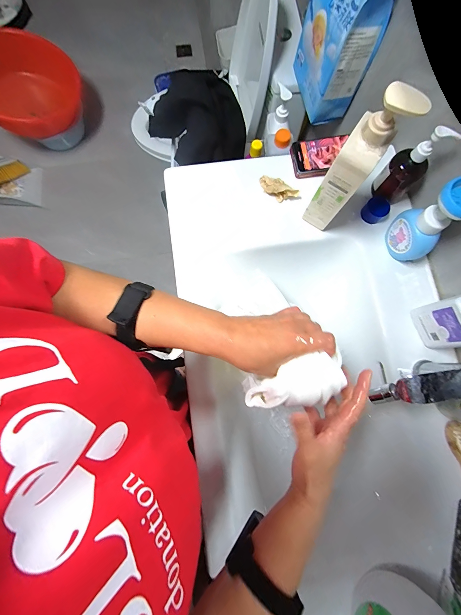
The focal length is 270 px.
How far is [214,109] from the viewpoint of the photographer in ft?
2.05

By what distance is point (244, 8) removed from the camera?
892 millimetres

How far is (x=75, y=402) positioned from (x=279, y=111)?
2.646ft

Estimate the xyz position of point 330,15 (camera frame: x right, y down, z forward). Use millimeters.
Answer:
(226, -660, 605)

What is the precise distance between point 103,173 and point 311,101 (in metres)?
1.21

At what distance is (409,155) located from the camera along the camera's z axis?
0.49 m

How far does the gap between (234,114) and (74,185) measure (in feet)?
3.89

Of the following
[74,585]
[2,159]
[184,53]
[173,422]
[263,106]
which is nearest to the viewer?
[74,585]

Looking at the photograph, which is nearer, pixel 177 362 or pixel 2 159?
pixel 177 362

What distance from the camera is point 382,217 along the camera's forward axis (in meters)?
0.57

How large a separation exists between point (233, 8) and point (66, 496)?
1.66 meters

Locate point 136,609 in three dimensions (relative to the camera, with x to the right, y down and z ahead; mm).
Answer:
(-56, 181, 160)

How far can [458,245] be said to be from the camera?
47.8 centimetres

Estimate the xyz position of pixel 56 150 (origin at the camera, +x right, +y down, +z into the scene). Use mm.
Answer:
(-962, -869, 1483)

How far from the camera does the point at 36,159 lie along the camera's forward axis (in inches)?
58.65

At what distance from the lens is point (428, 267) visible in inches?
21.52

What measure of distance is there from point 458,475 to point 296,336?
1.526ft

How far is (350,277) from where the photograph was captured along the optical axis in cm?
60.0

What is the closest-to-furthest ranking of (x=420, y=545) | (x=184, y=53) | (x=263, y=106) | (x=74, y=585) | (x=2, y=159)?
1. (x=74, y=585)
2. (x=420, y=545)
3. (x=263, y=106)
4. (x=2, y=159)
5. (x=184, y=53)

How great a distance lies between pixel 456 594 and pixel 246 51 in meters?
1.56

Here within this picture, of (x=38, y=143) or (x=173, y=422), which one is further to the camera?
(x=38, y=143)

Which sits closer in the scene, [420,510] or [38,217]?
[420,510]

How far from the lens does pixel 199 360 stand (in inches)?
19.70
